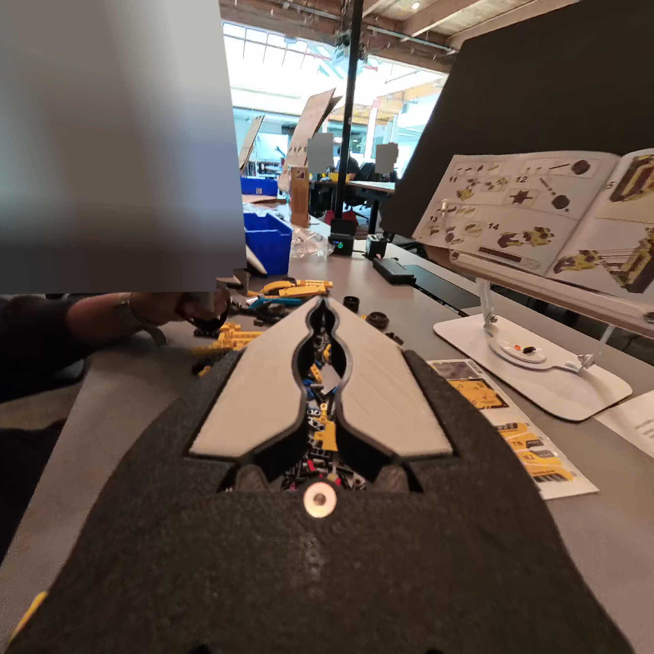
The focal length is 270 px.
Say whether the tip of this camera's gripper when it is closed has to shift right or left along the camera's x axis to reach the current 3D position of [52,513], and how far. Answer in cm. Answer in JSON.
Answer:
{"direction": "left", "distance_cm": 20.2}

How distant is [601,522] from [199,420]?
327 mm

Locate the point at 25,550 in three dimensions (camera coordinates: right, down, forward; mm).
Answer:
(-201, 149, 182)

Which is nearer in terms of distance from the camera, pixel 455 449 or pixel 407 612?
pixel 407 612

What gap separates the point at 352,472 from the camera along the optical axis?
0.240 m

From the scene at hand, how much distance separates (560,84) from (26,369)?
74.5 cm

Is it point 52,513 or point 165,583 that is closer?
point 165,583

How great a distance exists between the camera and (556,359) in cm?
40.9

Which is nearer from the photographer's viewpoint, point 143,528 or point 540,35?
point 143,528

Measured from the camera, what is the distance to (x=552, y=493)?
0.240 m

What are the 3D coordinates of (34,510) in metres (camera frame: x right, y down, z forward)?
(-0.216, 0.135, 0.202)

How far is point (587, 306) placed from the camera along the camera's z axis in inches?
10.30

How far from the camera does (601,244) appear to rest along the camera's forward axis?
0.846 ft

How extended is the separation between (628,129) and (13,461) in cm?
68.6

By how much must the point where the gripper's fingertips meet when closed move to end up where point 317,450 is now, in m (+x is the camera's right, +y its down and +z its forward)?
(-0.009, 0.128, 0.099)

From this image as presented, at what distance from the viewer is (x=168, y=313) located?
342 millimetres

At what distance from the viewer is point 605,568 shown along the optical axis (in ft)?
0.644

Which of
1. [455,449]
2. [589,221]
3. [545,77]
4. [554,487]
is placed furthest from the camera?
[545,77]

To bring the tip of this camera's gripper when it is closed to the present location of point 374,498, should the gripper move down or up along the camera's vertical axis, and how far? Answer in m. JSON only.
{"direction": "down", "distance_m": 0.047}

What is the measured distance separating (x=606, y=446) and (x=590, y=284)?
0.568 feet

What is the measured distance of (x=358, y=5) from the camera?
1.306 m

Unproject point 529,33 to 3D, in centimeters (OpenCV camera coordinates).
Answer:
(25.2, -36.6, 34.2)

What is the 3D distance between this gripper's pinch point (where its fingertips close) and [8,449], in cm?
40.1

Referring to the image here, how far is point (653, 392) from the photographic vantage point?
0.367 m

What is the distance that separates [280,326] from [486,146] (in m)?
0.416

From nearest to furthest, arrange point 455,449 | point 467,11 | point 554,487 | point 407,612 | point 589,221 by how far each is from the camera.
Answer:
point 407,612 → point 455,449 → point 554,487 → point 589,221 → point 467,11

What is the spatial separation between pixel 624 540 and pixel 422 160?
0.492 metres
